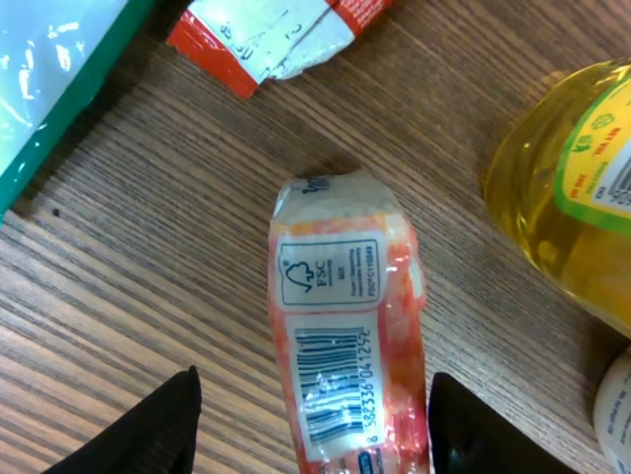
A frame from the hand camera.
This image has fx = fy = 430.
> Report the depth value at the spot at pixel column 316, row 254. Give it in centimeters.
roughly 7.4 cm
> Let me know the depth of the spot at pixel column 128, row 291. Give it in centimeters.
roughly 12.7 cm
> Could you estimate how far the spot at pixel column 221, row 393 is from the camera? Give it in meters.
roughly 0.137 m
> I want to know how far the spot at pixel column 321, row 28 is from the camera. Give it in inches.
roughly 3.8 in
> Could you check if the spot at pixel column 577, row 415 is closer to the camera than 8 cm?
no
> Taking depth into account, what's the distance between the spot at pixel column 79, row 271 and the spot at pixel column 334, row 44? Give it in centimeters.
roughly 9.6 cm
